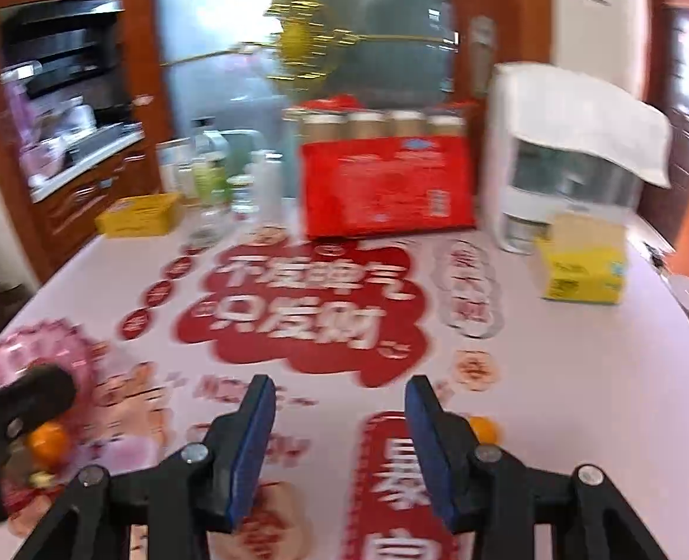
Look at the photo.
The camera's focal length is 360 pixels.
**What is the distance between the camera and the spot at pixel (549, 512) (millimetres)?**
62 millimetres

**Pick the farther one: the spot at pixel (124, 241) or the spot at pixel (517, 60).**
the spot at pixel (124, 241)

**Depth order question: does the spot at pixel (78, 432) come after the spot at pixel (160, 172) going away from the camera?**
no

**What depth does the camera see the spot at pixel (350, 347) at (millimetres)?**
401 millimetres

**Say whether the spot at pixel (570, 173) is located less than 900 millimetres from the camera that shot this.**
yes

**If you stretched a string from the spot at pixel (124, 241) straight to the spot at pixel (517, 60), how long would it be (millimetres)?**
832 millimetres

